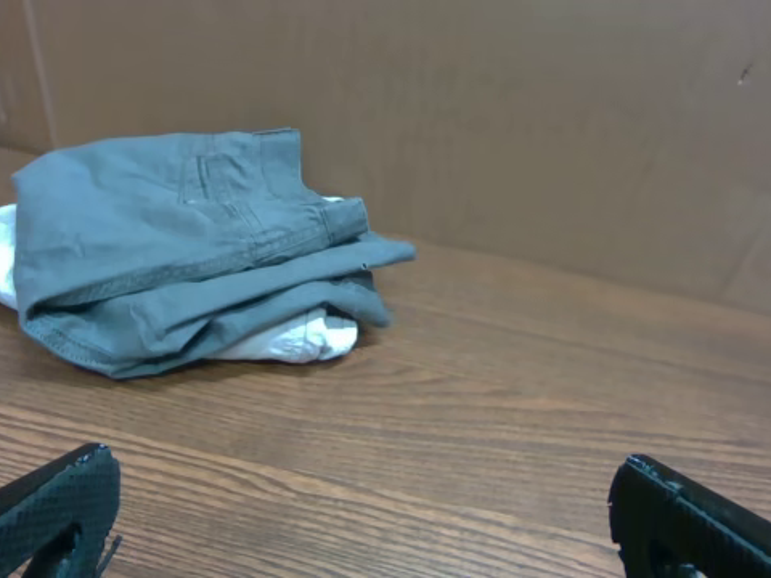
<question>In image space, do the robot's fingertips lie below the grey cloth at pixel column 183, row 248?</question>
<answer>yes</answer>
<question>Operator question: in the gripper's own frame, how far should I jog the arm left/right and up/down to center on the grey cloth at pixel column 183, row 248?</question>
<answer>left: 130 millimetres and down: 61 millimetres</answer>
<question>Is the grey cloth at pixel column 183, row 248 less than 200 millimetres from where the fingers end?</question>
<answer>no</answer>
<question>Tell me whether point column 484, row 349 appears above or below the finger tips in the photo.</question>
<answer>above</answer>
